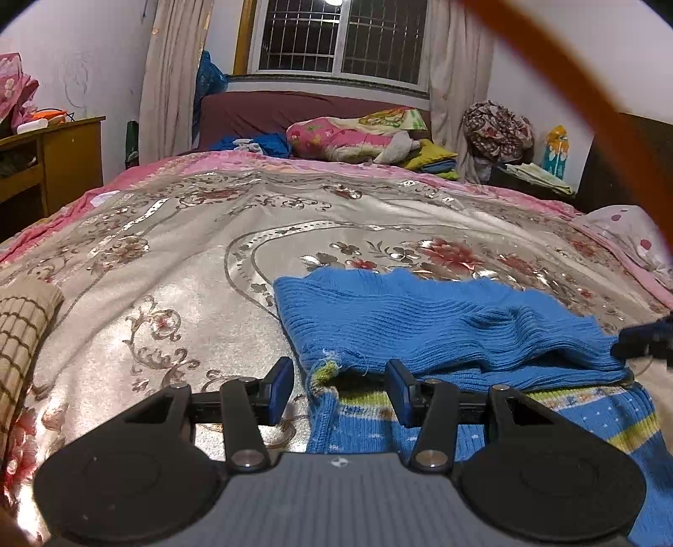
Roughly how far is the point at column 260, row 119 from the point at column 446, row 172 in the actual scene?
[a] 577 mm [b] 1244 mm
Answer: b
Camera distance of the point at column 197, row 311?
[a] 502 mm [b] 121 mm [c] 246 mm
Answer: c
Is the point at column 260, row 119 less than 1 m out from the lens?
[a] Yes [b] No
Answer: b
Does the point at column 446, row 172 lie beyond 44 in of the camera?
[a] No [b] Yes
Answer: b
